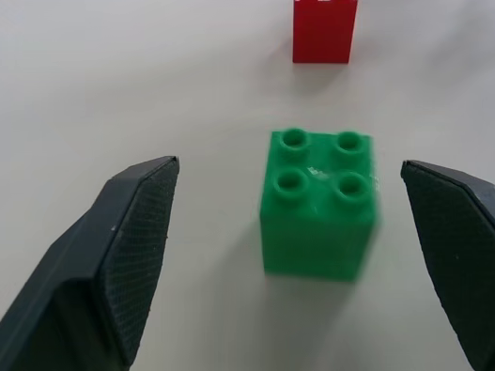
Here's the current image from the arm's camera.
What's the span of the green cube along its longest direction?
47 mm.
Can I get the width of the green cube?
30 mm.
